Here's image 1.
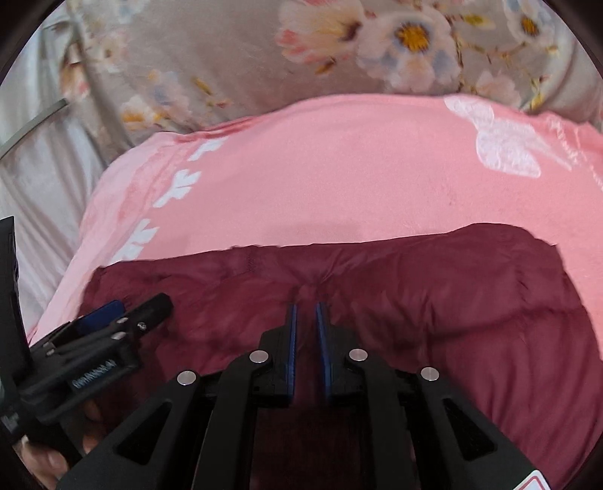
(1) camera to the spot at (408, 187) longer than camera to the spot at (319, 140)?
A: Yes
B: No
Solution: B
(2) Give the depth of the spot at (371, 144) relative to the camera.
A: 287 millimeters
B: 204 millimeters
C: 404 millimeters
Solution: A
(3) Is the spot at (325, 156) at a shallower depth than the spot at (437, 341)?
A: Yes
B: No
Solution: B
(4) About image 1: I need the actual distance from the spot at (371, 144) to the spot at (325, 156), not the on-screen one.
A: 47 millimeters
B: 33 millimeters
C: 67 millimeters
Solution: C
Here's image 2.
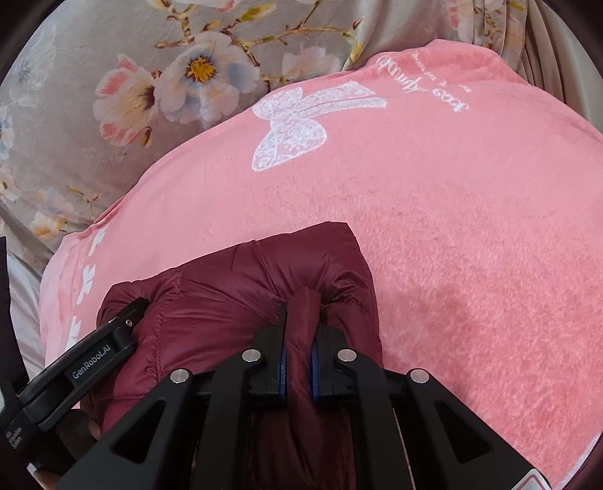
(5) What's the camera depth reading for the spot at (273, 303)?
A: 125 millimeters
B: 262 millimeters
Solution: A
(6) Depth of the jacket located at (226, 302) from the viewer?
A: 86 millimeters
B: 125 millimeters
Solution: B
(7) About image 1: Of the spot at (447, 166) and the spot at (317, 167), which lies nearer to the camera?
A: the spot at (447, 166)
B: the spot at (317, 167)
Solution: A
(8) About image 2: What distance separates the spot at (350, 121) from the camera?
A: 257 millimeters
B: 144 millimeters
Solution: A
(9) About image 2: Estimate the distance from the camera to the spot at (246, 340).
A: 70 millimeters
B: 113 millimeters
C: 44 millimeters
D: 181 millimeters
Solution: B
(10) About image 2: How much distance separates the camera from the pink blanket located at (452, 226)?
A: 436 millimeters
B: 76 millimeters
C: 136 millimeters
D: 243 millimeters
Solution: C
